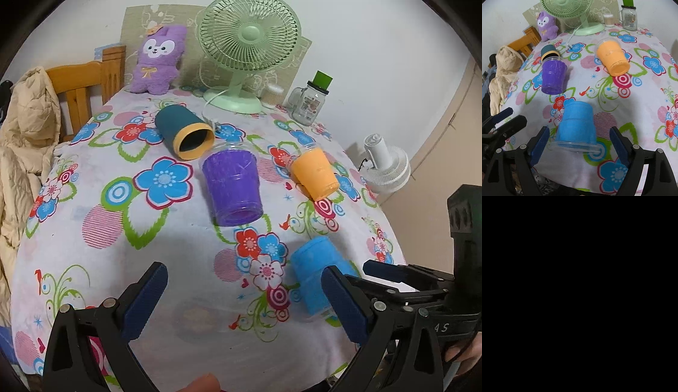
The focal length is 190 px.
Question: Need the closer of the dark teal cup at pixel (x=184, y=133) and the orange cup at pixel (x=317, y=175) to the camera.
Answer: The dark teal cup is in front.

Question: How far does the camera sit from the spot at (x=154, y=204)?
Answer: Depth: 0.21 m.

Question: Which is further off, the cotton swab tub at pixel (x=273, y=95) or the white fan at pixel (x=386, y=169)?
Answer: The white fan is deeper.

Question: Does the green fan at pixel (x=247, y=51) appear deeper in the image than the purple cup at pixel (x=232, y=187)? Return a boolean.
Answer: True

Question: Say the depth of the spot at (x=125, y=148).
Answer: That's 0.25 m.

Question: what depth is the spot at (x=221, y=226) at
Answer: The camera is 0.22 m from the spot at (x=221, y=226).

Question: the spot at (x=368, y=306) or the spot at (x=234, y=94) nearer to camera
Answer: It looks like the spot at (x=368, y=306) is nearer.

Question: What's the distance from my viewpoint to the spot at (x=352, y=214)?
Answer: The camera is 0.32 m from the spot at (x=352, y=214).

